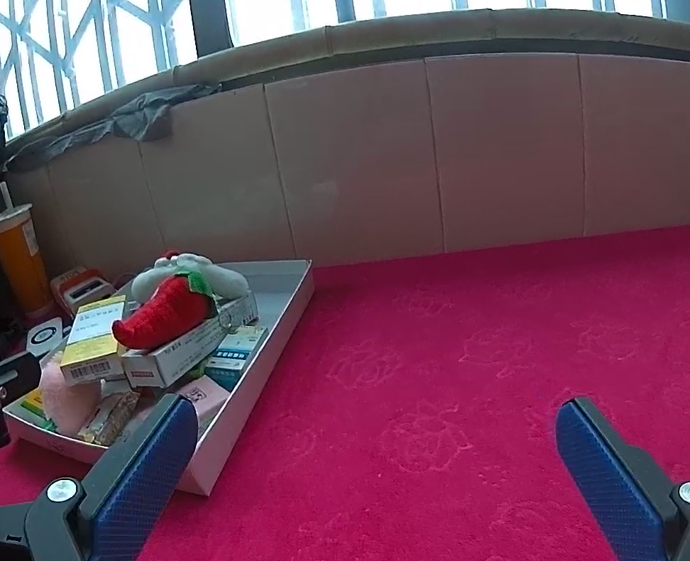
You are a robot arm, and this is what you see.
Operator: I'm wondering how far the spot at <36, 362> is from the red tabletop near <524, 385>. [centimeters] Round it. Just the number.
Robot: 33
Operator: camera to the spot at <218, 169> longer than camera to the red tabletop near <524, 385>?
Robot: yes
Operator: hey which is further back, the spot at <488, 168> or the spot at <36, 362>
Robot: spot at <488, 168>
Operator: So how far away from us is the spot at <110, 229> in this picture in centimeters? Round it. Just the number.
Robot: 61
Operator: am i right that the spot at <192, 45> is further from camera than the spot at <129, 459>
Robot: yes
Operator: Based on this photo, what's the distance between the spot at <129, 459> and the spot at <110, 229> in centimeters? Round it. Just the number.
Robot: 63
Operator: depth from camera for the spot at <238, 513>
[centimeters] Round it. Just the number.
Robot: 26
